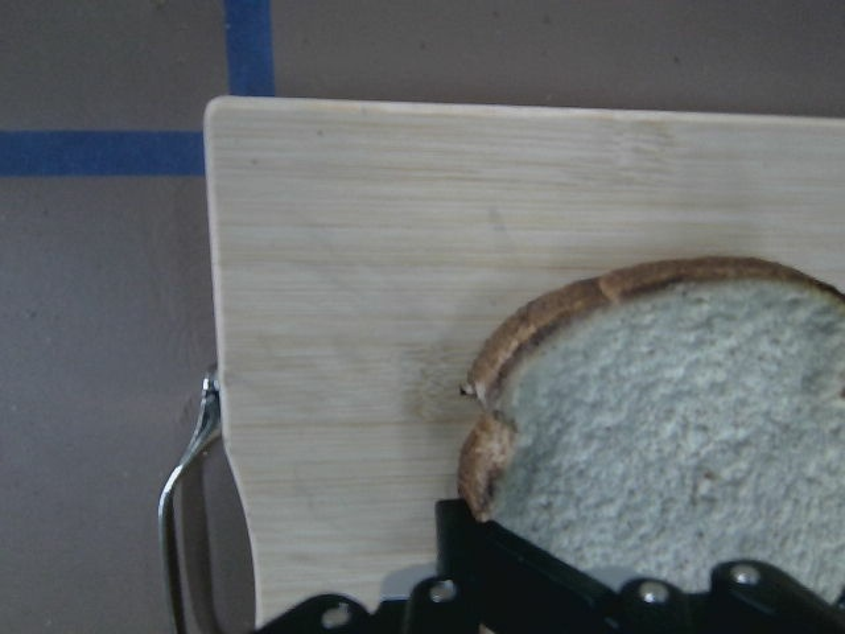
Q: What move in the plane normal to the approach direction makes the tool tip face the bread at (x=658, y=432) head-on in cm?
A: 4 centimeters right and 3 centimeters up
